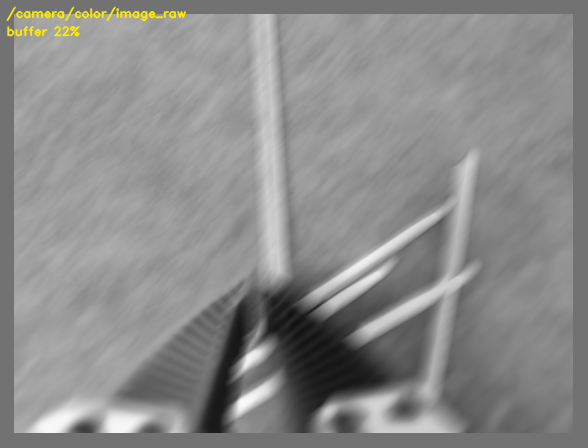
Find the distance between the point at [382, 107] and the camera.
About 18.9 centimeters
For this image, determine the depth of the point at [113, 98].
About 17.5 centimeters
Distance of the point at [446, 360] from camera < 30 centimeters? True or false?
True
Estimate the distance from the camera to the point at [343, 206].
About 17.9 centimeters
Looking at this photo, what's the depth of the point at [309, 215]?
About 17.7 centimeters
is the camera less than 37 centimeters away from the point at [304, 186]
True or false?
True
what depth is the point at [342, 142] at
About 18.4 centimeters
